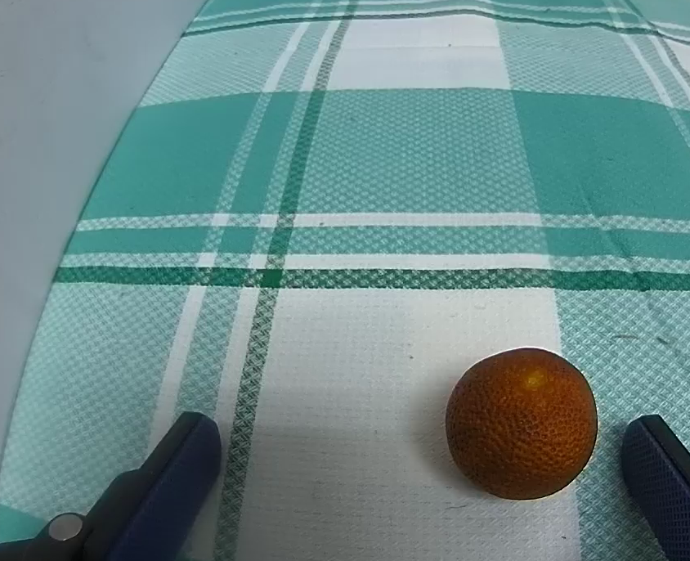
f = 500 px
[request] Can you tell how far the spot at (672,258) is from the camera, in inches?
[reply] It's roughly 5.1 in from the lens.
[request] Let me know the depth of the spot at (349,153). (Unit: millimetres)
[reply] It's roughly 173 mm from the lens.
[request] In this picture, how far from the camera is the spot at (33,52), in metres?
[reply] The depth is 0.134 m.
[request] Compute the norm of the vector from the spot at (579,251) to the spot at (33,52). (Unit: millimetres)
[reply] I get 188 mm.
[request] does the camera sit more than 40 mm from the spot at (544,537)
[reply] yes
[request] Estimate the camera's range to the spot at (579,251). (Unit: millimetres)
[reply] Around 136 mm.
